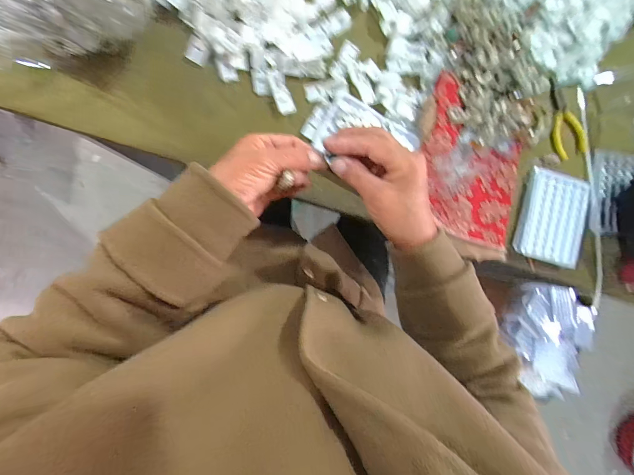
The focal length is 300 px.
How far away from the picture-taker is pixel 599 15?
42.8 centimetres

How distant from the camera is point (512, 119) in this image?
0.406m

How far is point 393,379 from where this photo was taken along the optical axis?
0.225m

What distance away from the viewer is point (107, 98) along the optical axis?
358mm

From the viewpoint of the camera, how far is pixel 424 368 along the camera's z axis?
23.7 cm

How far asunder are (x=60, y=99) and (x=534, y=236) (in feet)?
2.115

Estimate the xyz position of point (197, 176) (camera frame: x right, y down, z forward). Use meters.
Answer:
(-0.098, -0.050, 0.242)

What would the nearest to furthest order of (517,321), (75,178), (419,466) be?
(419,466) → (517,321) → (75,178)

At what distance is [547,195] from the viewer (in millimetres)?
440

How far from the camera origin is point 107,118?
1.177ft

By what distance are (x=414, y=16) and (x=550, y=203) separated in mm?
331

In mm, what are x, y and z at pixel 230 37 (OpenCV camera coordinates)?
(-106, -245, 360)

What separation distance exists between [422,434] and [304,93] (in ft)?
1.246

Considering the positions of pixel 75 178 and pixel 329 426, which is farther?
pixel 75 178

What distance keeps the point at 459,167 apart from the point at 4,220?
1291mm

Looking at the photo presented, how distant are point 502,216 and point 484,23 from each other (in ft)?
0.842

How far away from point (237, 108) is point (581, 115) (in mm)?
519

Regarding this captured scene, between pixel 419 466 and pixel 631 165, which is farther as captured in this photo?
pixel 631 165

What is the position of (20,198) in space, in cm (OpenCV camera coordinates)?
(-95.6, -12.6, 95.3)

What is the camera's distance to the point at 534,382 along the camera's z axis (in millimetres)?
848

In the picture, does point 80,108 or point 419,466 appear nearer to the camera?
point 419,466

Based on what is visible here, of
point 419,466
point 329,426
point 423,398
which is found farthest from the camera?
point 423,398

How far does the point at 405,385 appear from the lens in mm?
223
